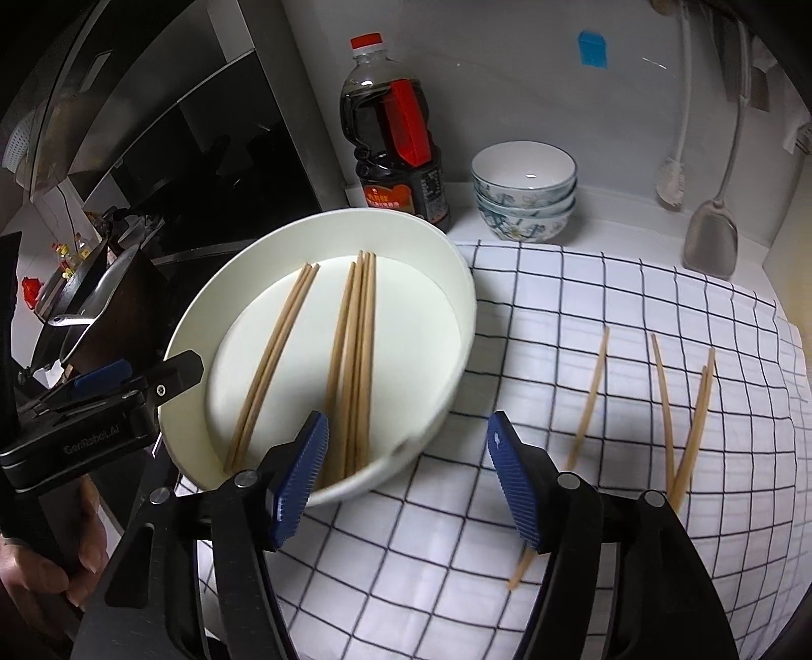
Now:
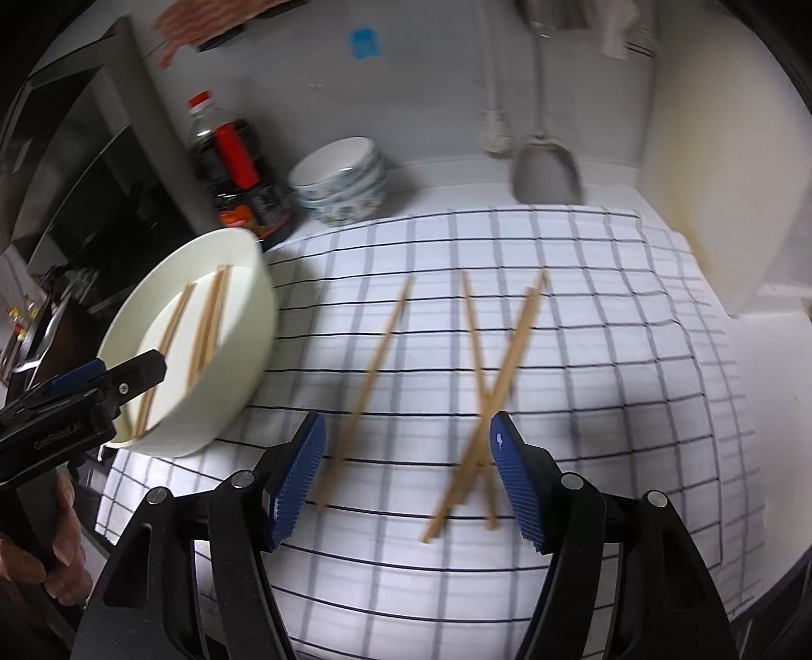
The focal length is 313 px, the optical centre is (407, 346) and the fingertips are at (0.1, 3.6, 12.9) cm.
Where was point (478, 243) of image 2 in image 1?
[663, 305]
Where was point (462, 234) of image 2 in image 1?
[649, 291]
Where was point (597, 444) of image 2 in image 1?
[732, 524]
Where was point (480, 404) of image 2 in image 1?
[667, 483]
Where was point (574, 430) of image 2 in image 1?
[722, 509]
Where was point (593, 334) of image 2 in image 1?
[742, 423]
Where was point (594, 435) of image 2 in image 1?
[732, 515]
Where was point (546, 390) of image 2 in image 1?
[711, 473]
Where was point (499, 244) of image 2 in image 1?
[679, 311]
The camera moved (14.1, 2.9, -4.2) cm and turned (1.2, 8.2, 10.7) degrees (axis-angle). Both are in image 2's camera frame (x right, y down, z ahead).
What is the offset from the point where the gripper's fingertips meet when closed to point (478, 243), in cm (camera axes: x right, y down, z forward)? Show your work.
Match in image 1: (663, 305)
Lens distortion: too large to triangulate
Depth by eye: about 32.2 cm
Right of the camera: about 7.8 cm
Down from the camera: about -11.2 cm
Offset = (right, down, depth) - fingertips = (7.8, -11.2, 32.2) - (0.1, 3.6, 12.9) = (7.7, -14.8, 19.3) cm
If I closed now, would that point be between the fingertips? no
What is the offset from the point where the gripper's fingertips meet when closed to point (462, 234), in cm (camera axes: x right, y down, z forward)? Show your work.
Match in image 1: (649, 291)
Lens distortion: too large to triangulate
Depth by eye: about 32.8 cm
Right of the camera: about 6.0 cm
Down from the camera: about -12.5 cm
Offset = (right, down, depth) - fingertips = (6.0, -12.5, 32.8) - (0.1, 3.6, 12.9) = (5.9, -16.1, 19.9) cm
If I closed now, would that point be between the fingertips? no
